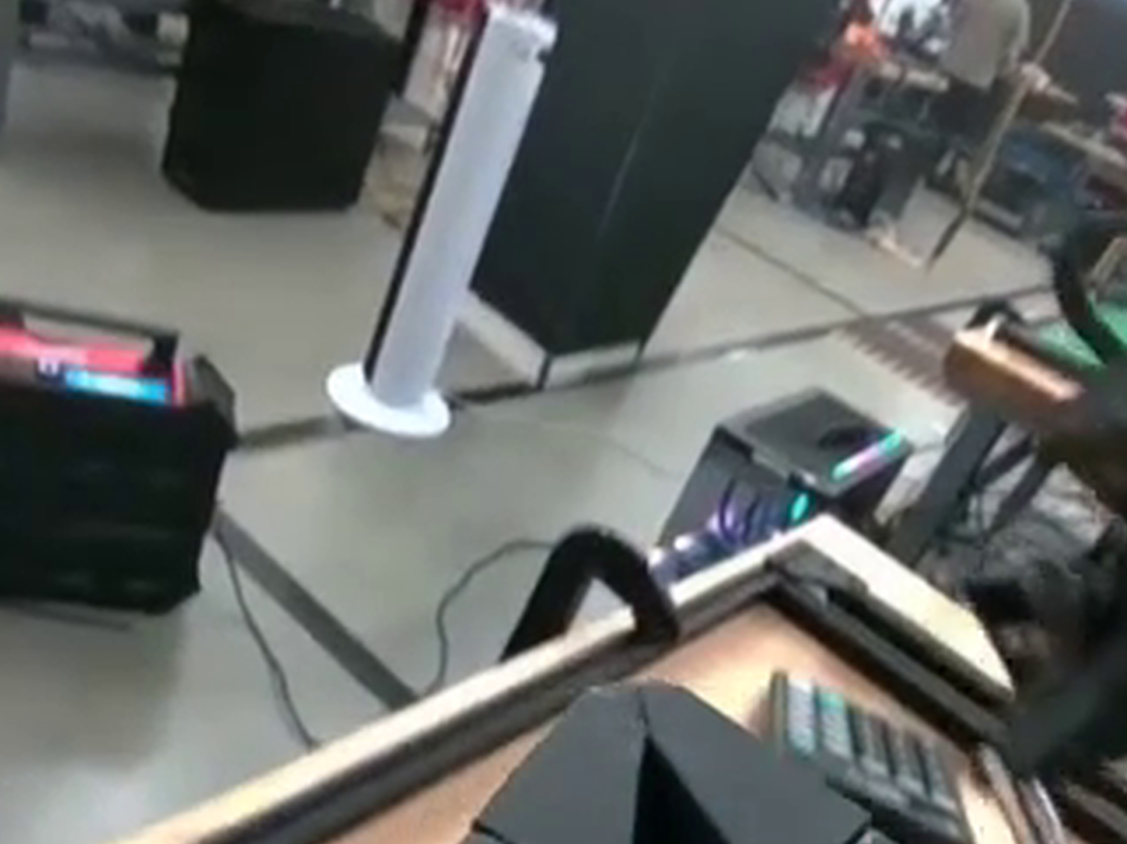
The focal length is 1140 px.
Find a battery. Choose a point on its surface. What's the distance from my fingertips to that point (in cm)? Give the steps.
Where the fingertips would meet: pixel (648, 742), depth ≈ 11.0 cm
Battery: pixel (26, 432), depth ≈ 167.7 cm
Forward = object depth - fingertip depth = 167.7 - 11.0 = 156.7 cm
Right of the fingertips ≈ -77.7 cm
Down from the fingertips ≈ -18.4 cm
Distance = sqrt(forward^2 + right^2 + down^2) = sqrt(156.7^2 + (-77.7)^2 + (-18.4)^2) = 175.9 cm
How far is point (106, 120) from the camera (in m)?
3.959
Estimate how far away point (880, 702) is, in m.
0.748
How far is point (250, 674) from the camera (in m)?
1.950
